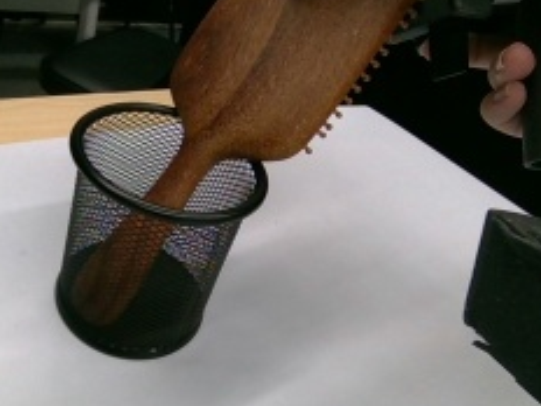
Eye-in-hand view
Along the camera's viewing axis, the spot at pixel <117, 311> is 22.9 cm out.
The segment joining the hairbrush seen at <290, 52> and the spot at pixel <406, 288> has a length of 21.2 cm.
From the viewpoint of this photo, the hairbrush seen at <290, 52> is 23.7 cm away.
The distance from the camera to the spot at pixel <180, 143> is 24.4 cm.
The z-distance from the camera to the spot at pixel <406, 288> is 38.0 cm.
The spot at pixel <243, 3> appears at a camera distance of 24.3 cm.
The range from the camera to the spot at pixel <453, 400> is 30.8 cm.
Checking the spot at pixel <31, 22> against the spot at pixel <117, 218>, the one with less depth is the spot at pixel <117, 218>.
